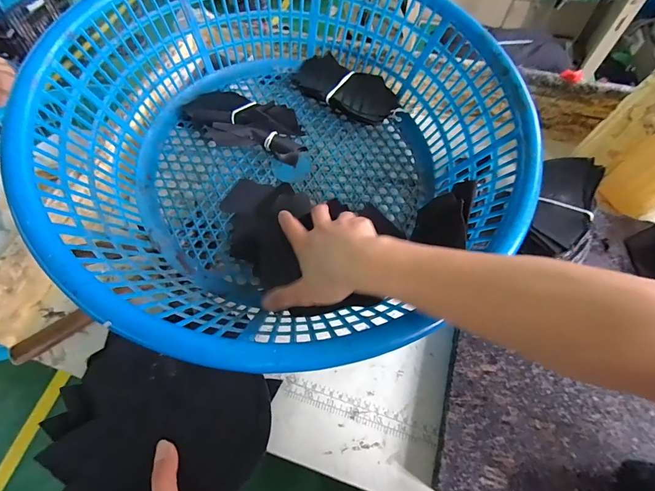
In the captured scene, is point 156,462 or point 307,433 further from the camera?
point 307,433

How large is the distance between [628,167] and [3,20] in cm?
238.7

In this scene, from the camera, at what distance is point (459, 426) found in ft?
1.128

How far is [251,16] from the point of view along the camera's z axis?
51.0 centimetres

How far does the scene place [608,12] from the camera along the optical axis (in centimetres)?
129.7

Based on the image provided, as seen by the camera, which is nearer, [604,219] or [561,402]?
[561,402]

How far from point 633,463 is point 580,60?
67.75 inches

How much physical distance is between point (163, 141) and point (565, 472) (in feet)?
1.924

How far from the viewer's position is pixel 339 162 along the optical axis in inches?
19.75

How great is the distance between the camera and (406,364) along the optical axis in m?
0.395

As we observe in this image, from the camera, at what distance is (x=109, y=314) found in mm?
272

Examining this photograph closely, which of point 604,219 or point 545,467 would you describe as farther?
point 604,219

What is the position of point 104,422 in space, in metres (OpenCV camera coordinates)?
(-0.206, 0.163, 0.325)

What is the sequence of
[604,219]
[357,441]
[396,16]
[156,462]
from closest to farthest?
[156,462] → [357,441] → [604,219] → [396,16]

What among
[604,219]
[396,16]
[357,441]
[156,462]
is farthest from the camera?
[396,16]

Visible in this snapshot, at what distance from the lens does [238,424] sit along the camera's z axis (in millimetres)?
344

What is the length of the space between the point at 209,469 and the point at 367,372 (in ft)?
0.591

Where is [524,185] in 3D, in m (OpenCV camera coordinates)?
(0.198, -0.061, 0.355)

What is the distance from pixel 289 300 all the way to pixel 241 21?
42.5cm

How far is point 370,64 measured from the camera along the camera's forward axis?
54.1 cm

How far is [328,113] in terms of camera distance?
0.533 meters

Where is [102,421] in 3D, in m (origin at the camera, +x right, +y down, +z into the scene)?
(-0.209, 0.162, 0.326)

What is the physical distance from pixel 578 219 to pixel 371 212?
9.35 inches
